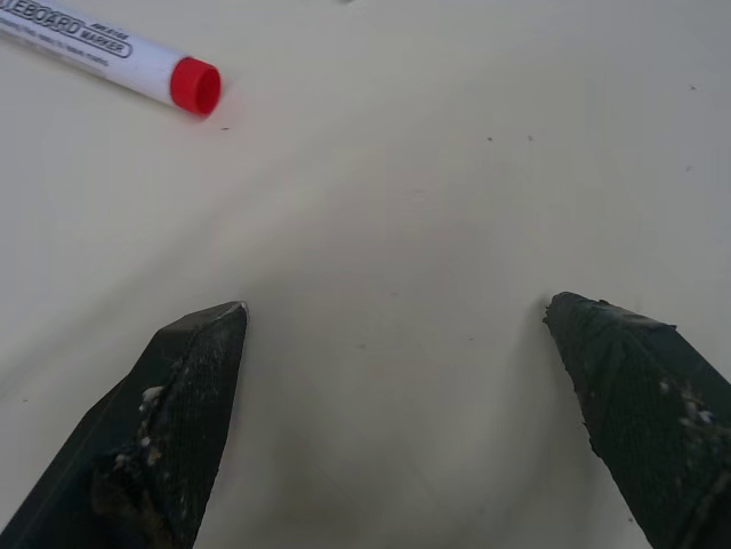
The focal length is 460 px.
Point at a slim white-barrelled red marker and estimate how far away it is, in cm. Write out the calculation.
Position in the image: (171, 77)
Endpoints: (99, 75), (118, 28)
Size in the image = sqrt((118 - 99)^2 + (75 - 28)^2) = 51 px
True size: about 1.4 cm
Depth = focal length * true size / size in the image = 460 * 1.4 / 51 = 12.6 cm
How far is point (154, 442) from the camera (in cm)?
6.0
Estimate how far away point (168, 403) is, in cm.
6.4
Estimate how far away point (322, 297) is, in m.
0.11
